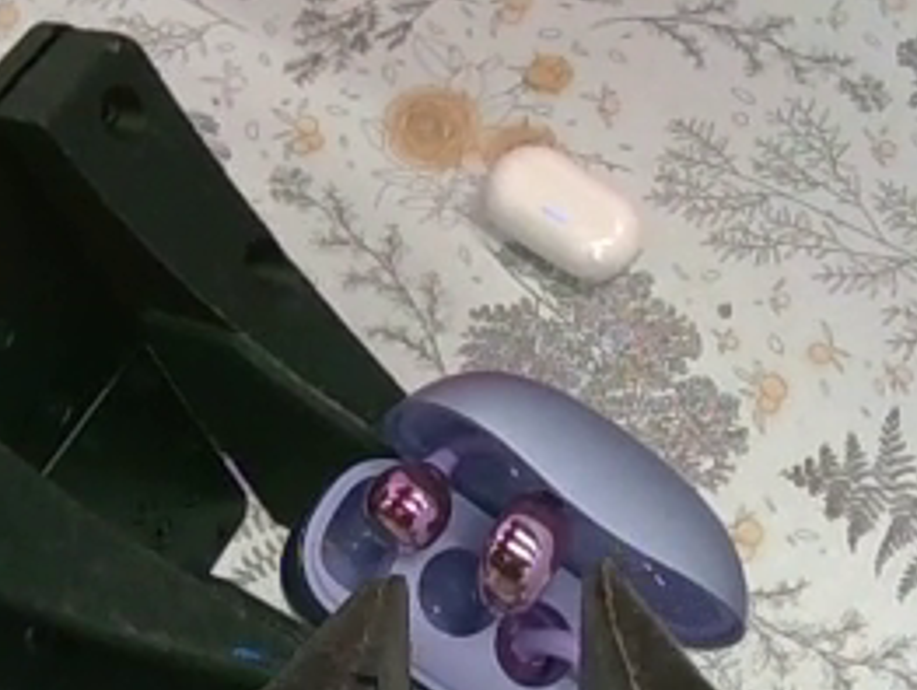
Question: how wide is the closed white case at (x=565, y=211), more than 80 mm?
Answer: No.

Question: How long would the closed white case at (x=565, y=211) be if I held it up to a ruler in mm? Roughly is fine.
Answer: 69 mm.

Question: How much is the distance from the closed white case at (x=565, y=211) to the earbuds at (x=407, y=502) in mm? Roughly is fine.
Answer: 358 mm.

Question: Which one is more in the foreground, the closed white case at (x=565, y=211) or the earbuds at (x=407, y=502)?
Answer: The earbuds.

